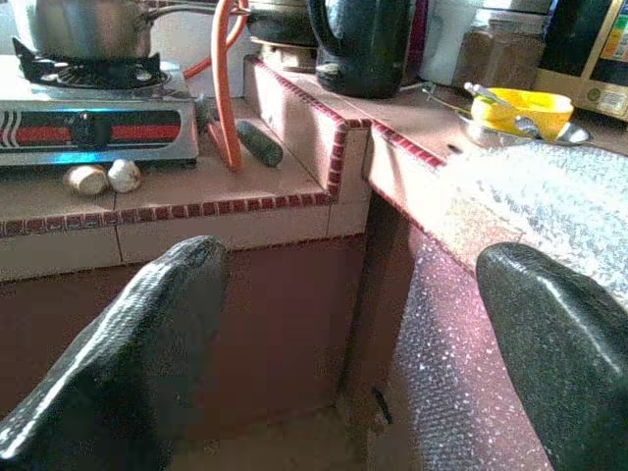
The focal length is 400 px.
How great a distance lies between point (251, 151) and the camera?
64.9 centimetres

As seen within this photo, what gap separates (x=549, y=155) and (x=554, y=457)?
0.396m

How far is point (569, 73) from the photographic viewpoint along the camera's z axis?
65.3 cm

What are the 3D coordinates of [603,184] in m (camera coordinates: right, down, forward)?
(0.250, -0.036, 0.340)

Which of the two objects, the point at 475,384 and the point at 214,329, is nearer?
the point at 214,329

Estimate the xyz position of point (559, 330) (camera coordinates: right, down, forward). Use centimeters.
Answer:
(4.3, 1.8, 6.9)

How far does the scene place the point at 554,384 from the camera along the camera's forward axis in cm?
7.1

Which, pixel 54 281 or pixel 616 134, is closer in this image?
pixel 54 281

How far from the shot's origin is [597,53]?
61.2 centimetres

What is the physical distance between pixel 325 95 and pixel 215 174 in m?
0.216

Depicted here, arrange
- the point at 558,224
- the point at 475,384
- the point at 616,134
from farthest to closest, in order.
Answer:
the point at 616,134 → the point at 475,384 → the point at 558,224

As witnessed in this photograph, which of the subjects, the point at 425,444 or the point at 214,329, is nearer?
the point at 214,329

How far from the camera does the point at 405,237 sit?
55.0cm

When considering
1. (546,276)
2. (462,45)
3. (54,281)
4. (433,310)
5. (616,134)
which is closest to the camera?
(546,276)

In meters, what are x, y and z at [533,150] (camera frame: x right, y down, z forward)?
(0.227, -0.079, 0.408)

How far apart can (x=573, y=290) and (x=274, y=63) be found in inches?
31.92

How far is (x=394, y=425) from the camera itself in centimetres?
50.7

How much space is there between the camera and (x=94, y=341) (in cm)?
5.9

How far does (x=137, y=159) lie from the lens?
1.773 feet

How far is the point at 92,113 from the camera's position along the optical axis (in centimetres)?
51.2

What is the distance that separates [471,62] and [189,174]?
0.530 metres

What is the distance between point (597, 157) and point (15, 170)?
2.269 ft

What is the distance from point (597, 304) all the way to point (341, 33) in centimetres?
61.4
